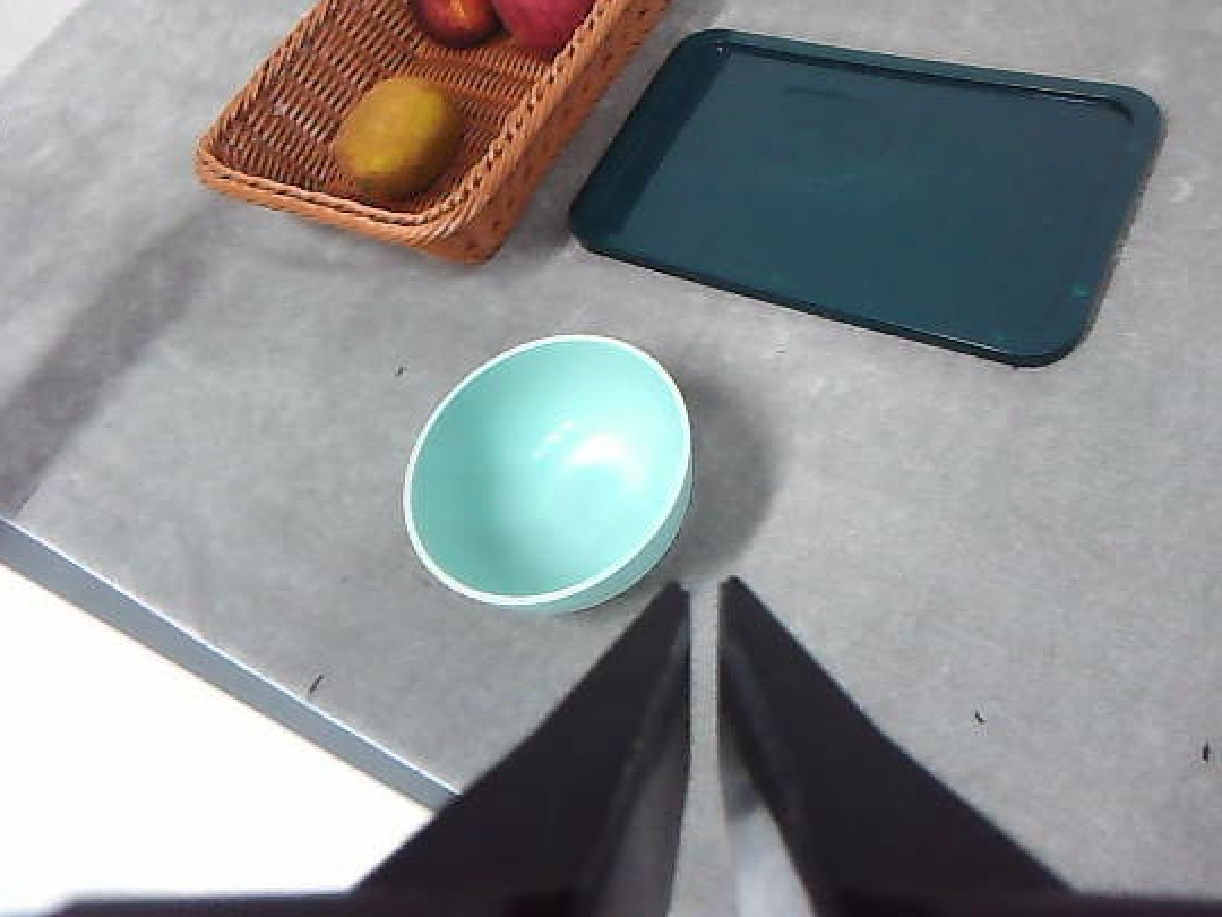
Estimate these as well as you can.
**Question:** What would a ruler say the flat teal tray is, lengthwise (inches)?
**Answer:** 10.6

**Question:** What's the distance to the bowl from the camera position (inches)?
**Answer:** 18.3

